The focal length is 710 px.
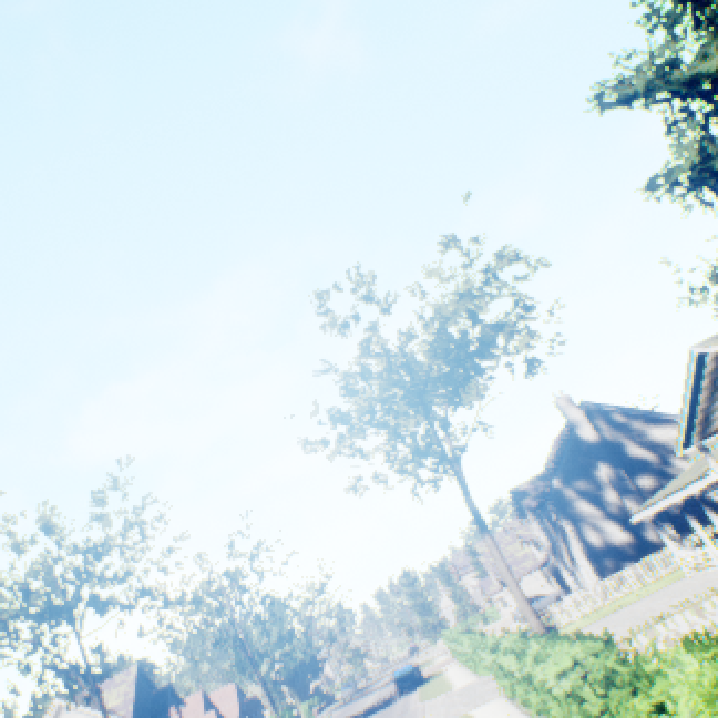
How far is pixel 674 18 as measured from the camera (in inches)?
2129

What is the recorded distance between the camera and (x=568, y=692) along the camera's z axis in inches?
463

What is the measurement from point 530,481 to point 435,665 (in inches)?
720

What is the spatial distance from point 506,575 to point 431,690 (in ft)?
24.9

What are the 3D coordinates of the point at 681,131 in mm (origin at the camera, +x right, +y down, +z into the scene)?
(22007, -15710, 55331)

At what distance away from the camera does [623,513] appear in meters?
47.6

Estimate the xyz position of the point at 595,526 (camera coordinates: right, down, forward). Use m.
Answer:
(14.59, 10.88, 47.42)

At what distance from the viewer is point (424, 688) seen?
42501mm

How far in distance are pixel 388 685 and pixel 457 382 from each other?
120 ft

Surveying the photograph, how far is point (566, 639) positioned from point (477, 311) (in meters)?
28.1

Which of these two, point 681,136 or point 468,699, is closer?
point 468,699

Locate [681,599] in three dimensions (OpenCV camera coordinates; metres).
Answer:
(11.54, 8.95, 27.55)

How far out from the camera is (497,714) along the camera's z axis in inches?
815

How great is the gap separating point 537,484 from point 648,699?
50.0m

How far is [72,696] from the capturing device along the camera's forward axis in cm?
4122

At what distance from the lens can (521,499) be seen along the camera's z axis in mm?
54222

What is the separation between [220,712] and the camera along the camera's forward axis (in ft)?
248

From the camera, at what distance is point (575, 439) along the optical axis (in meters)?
49.5

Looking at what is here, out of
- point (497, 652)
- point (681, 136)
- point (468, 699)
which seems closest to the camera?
point (497, 652)

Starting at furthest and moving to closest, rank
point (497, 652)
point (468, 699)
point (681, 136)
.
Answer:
1. point (681, 136)
2. point (468, 699)
3. point (497, 652)

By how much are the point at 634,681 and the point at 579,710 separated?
4.96m
